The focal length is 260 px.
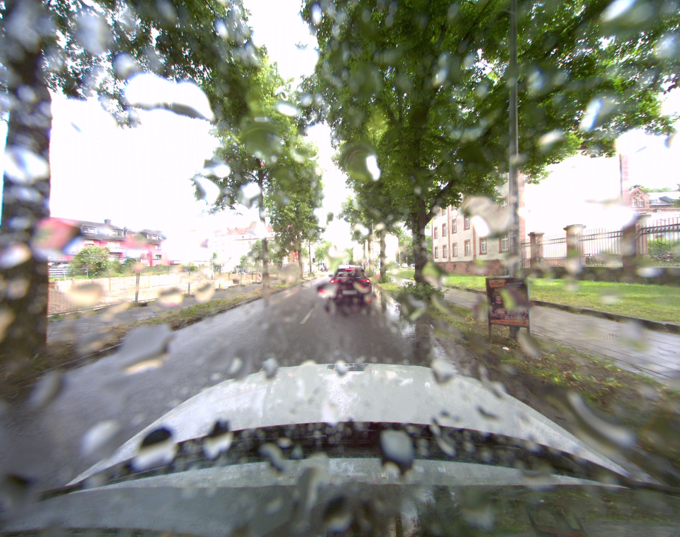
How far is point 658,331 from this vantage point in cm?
498

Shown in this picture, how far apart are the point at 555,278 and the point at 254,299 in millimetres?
19123

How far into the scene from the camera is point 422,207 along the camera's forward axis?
32.1ft

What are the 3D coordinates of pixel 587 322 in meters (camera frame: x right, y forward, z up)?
(5.70, 5.78, -1.23)

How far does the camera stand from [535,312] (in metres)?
7.13

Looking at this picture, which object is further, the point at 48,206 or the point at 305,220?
the point at 305,220

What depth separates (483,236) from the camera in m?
28.4

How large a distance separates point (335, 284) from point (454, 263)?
101 feet

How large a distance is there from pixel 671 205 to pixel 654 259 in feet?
59.9

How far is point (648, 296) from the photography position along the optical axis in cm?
814

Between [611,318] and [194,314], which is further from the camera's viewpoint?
[194,314]

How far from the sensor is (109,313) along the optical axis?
8949mm

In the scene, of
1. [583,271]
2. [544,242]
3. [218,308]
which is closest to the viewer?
[218,308]

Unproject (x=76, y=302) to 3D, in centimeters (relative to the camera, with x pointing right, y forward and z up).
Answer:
(-2857, 2823, -363)

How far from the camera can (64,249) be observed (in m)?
54.4

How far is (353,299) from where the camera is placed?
32.4ft

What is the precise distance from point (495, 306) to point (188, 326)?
313 inches

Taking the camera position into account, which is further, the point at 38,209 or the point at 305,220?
the point at 305,220

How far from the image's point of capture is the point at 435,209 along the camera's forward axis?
9.76 m

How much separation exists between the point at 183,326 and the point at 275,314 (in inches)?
103

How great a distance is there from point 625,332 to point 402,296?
234 inches

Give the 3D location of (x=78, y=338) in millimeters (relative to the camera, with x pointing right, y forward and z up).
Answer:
(-5684, 5663, -1495)

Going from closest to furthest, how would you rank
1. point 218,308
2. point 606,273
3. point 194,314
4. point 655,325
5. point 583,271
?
point 655,325 < point 194,314 < point 218,308 < point 606,273 < point 583,271
